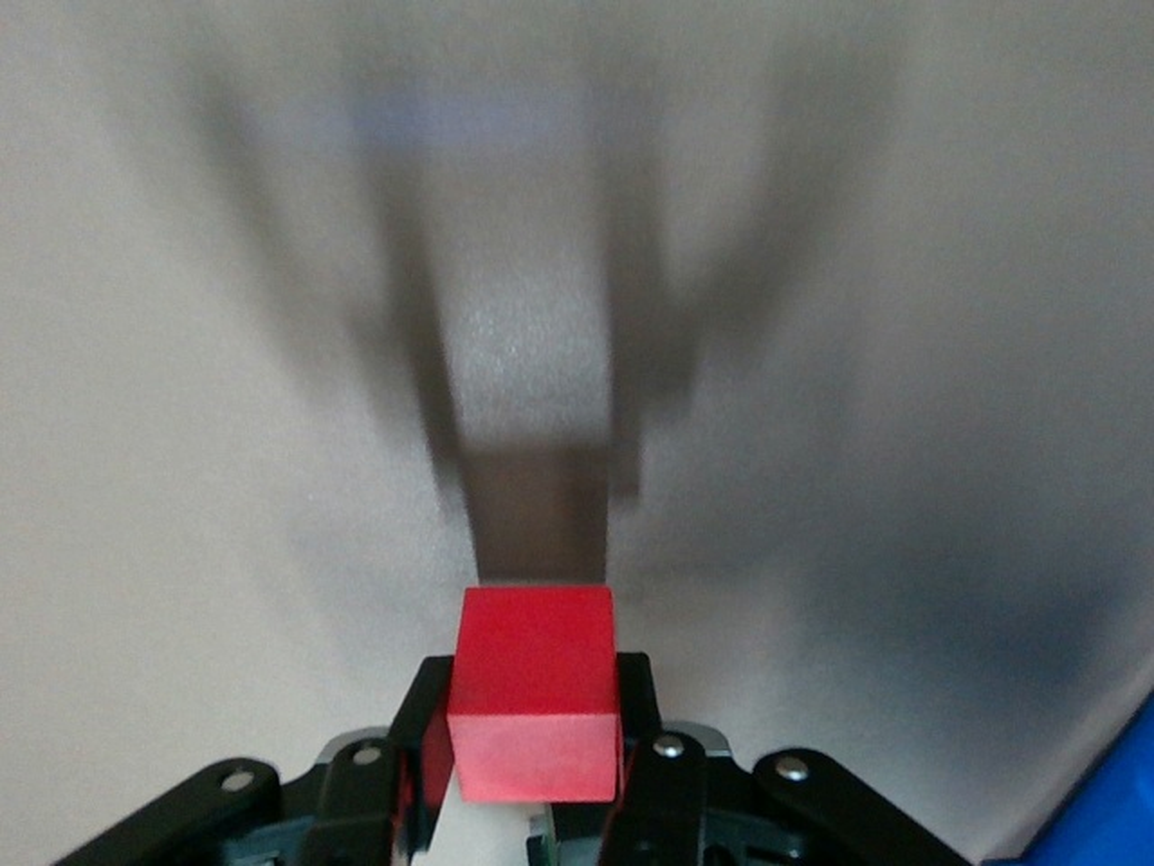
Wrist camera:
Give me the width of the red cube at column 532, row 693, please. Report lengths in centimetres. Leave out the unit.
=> 3.5
